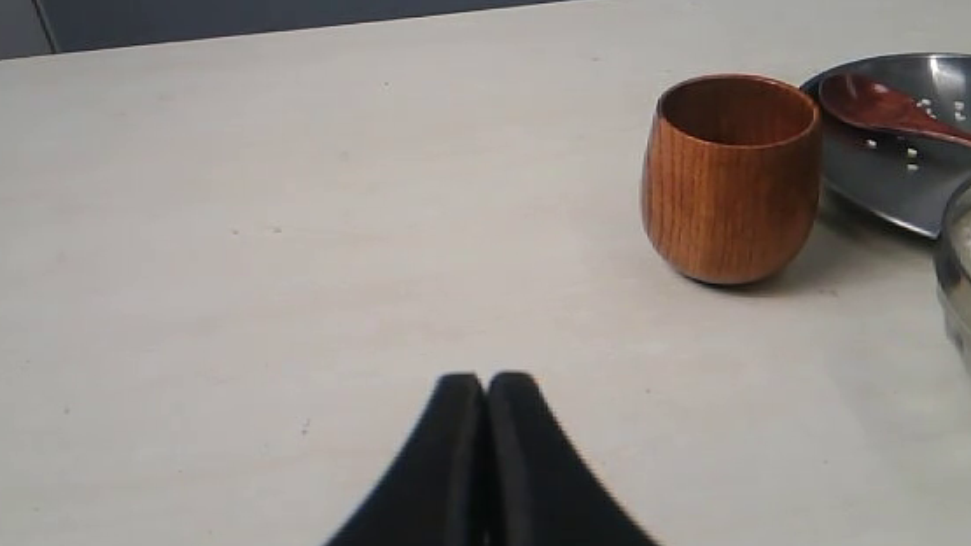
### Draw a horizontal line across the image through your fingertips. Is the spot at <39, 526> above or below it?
Below.

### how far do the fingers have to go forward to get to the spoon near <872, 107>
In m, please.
Approximately 0.365 metres.

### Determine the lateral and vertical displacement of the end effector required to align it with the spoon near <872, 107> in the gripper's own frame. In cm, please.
Right by 21.6 centimetres, down by 4.3 centimetres.

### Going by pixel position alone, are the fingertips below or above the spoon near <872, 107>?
Below.

